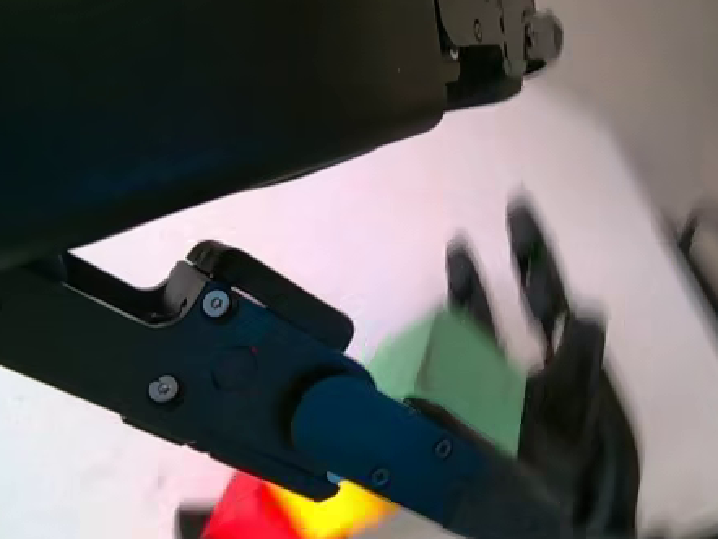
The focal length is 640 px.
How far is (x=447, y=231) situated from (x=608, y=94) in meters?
0.413

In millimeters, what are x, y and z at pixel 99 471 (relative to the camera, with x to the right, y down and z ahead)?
(-105, 82, 262)

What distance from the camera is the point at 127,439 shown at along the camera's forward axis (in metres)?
0.274

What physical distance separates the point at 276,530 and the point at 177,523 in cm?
4.2

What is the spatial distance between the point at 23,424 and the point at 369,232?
22.8 centimetres

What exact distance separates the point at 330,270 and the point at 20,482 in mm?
192

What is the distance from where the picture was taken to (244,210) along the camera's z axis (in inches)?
14.25

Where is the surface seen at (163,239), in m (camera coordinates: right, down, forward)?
(-0.098, -0.015, 0.324)

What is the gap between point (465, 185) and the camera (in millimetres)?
512

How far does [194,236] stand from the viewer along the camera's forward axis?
0.334 meters

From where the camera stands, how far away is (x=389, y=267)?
412 millimetres

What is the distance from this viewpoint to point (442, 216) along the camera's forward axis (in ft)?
1.553

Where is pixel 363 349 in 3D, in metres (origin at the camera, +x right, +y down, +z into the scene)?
(0.003, 0.046, 0.367)

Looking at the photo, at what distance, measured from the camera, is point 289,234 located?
1.224 ft

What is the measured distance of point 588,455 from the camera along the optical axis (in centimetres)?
32.2

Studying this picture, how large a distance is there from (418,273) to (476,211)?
0.106 metres

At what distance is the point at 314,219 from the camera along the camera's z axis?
1.280 ft
